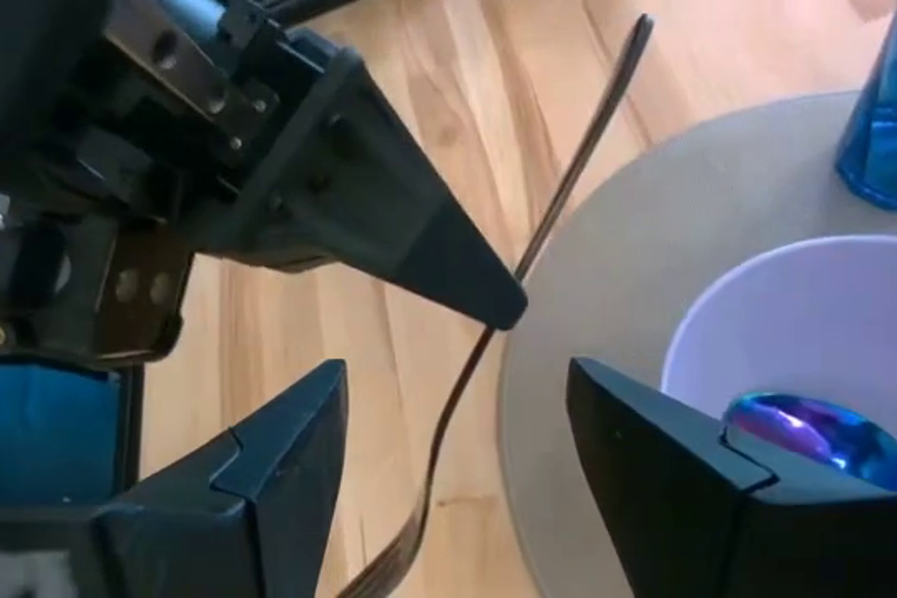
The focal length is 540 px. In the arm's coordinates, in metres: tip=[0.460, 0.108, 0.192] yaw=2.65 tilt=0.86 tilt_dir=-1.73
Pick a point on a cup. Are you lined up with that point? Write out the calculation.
Cup: pixel (896, 147)
Where the gripper would land if it went straight down: (573, 482)
Gap right in the image ~ 0.167 m
Gap up in the image ~ 0.139 m
Image right, in the arm's axes = (cos(yaw), sin(yaw)) = (cos(2.65), sin(2.65)) = (-0.882, 0.472)
Image up, in the arm's axes = (-sin(yaw), cos(yaw)) = (-0.472, -0.882)
Move = gap right * image right + gap up * image up = 0.167 * (-0.882, 0.472) + 0.139 * (-0.472, -0.882) = (-0.213, -0.044) m
Goal = tip + move = (0.460, 0.108) + (-0.213, -0.044) = (0.247, 0.064) m
Distance to move = sqrt((-0.213)**2 + (-0.044)**2) = 0.217 m
Lined up (within 0.02 m)? 0.217 >= 0.02, so no
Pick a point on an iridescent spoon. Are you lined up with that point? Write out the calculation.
Iridescent spoon: pixel (811, 426)
Where the gripper would land if it went straight down: (573, 482)
Gap right in the image ~ 0.103 m
Gap up in the image ~ 0.017 m
Image right, in the arm's axes = (cos(yaw), sin(yaw)) = (cos(2.65), sin(2.65)) = (-0.882, 0.472)
Image up, in the arm's axes = (-sin(yaw), cos(yaw)) = (-0.472, -0.882)
Move = gap right * image right + gap up * image up = 0.103 * (-0.882, 0.472) + 0.017 * (-0.472, -0.882) = (-0.099, 0.034) m
Goal = tip + move = (0.460, 0.108) + (-0.099, 0.034) = (0.361, 0.142) m
Distance to move = sqrt((-0.099)**2 + 0.034**2) = 0.105 m
Lined up (within 0.02 m)? 0.105 >= 0.02, so no
